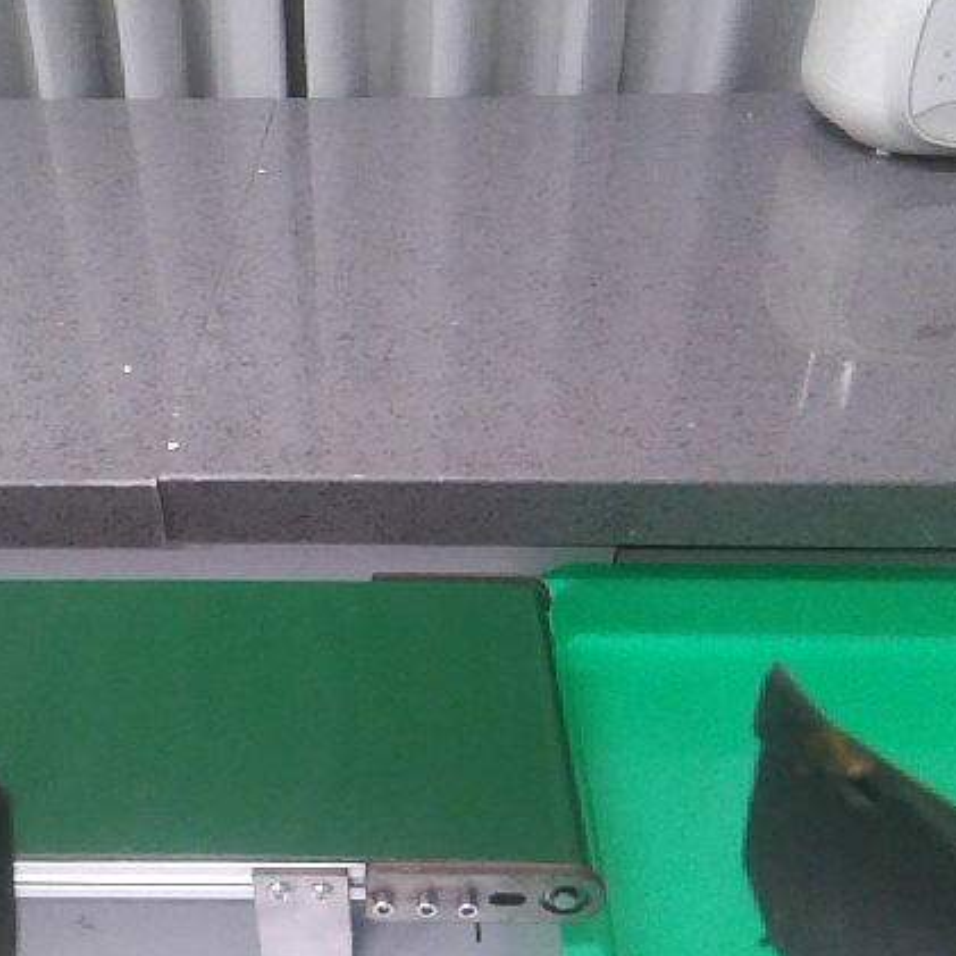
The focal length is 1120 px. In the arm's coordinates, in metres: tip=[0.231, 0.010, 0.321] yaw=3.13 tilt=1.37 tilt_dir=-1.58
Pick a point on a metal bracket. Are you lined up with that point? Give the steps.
Metal bracket: at (300, 907)
Where the gripper would land if lowered straight down: below the picture
Error right in the picture ≈ -0.031 m
Error up in the picture ≈ 0.176 m
Picture right, in the arm's axes = (cos(yaw), sin(yaw)) = (cos(3.13), sin(3.13)) = (-1.000, 0.012)
Picture up, in the arm's axes = (-sin(yaw), cos(yaw)) = (-0.012, -1.000)
Move = error right * picture right + error up * picture up = -0.031 * (-1.000, 0.012) + 0.176 * (-0.012, -1.000) = (0.029, -0.176) m
Goal = tip + move = (0.231, 0.010) + (0.029, -0.176) = (0.260, -0.166) m
Distance to move = sqrt(0.029^2 + (-0.176)^2) = 0.178 m
Lined up (within 0.02 m)? 0.178 >= 0.02, so no
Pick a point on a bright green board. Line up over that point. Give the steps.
Bright green board: at (300, 720)
Where the gripper would land if lowered straight down: below the picture
Error right in the picture ≈ -0.032 m
Error up in the picture ≈ 0.242 m
Picture right, in the arm's axes = (cos(yaw), sin(yaw)) = (cos(3.13), sin(3.13)) = (-1.000, 0.012)
Picture up, in the arm's axes = (-sin(yaw), cos(yaw)) = (-0.012, -1.000)
Move = error right * picture right + error up * picture up = -0.032 * (-1.000, 0.012) + 0.242 * (-0.012, -1.000) = (0.029, -0.242) m
Goal = tip + move = (0.231, 0.010) + (0.029, -0.242) = (0.260, -0.232) m
Distance to move = sqrt(0.029^2 + (-0.242)^2) = 0.244 m
Lined up already (within 0.02 m)? 0.244 >= 0.02, so no
